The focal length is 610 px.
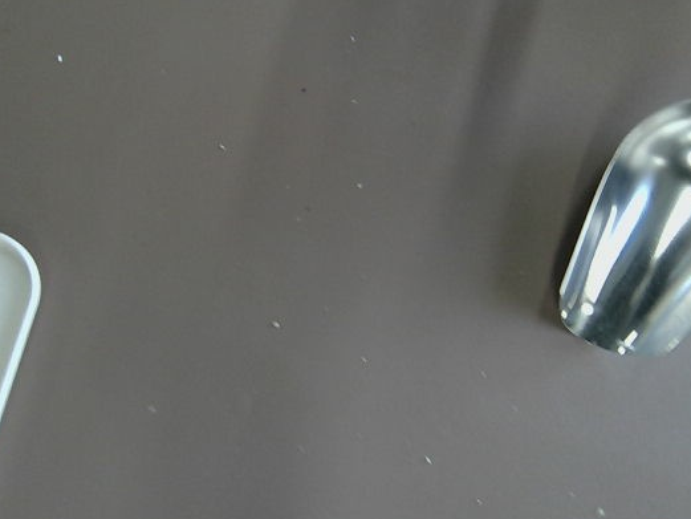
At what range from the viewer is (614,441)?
1.182 feet

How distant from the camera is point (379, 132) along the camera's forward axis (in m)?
0.367

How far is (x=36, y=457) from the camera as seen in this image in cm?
34.9

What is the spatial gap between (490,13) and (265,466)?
30.1cm

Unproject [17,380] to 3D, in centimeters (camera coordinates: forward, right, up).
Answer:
(35.1, -18.9, -7.0)

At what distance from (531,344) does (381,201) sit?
0.121 meters

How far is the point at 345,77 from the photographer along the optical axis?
0.368 metres

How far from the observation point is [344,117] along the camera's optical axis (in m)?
0.367

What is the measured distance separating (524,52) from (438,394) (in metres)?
0.212

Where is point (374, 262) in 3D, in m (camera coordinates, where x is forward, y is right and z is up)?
(0.362, 0.017, -0.001)

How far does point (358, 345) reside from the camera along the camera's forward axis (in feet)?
1.177

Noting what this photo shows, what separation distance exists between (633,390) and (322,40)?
0.276 metres

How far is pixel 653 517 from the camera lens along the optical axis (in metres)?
0.358

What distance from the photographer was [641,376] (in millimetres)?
363

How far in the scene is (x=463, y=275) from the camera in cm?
36.3

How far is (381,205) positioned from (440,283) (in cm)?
5.8

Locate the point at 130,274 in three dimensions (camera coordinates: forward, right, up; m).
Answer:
(0.357, -0.126, -0.009)

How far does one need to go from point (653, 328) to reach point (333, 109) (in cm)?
22.1
